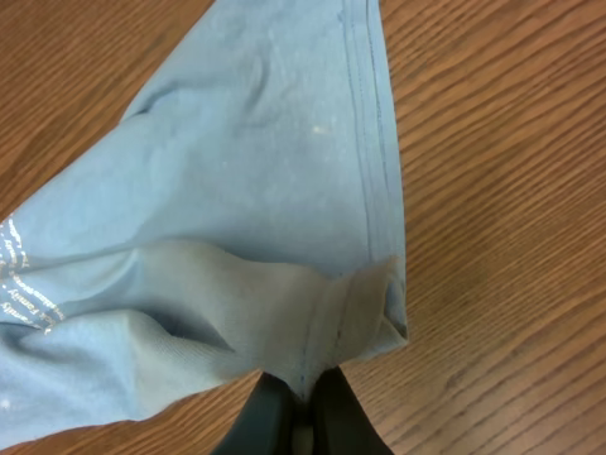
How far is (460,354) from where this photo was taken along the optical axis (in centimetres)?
25.1

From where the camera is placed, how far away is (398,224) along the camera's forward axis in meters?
0.252

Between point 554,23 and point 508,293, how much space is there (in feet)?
0.528

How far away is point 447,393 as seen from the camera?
25.3 centimetres

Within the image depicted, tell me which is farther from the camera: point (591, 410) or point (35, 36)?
point (35, 36)

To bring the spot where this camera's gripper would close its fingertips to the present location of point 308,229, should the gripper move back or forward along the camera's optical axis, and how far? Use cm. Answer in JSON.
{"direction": "forward", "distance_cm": 16.7}

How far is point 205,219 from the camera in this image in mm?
266

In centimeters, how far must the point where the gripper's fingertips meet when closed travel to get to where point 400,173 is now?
18.0

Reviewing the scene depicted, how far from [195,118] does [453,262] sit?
0.185 metres

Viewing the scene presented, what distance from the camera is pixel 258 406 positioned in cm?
6.7

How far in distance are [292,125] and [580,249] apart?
0.616ft

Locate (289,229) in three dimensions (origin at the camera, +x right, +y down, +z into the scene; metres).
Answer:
(-0.008, 0.001, 0.263)

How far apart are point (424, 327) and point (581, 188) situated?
12.3cm

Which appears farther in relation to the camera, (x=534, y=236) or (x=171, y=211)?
(x=171, y=211)

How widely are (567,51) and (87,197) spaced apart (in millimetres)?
308

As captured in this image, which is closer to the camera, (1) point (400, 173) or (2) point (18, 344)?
(1) point (400, 173)

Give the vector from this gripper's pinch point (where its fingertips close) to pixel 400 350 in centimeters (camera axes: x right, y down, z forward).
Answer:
(6.2, 4.3, 16.1)

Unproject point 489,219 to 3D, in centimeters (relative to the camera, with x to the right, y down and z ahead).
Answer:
(11.2, -0.5, 24.6)

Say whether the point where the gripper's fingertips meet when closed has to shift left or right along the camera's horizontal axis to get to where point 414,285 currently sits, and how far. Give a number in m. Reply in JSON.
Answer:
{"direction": "right", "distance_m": 0.069}

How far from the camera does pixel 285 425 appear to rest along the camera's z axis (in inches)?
2.59

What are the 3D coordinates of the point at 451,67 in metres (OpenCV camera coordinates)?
(0.089, -0.096, 0.245)

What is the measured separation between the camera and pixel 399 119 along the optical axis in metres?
0.249

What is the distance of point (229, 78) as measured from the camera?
25.7 centimetres

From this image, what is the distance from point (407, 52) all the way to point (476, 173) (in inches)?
3.33

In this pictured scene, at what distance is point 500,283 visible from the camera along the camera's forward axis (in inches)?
9.70
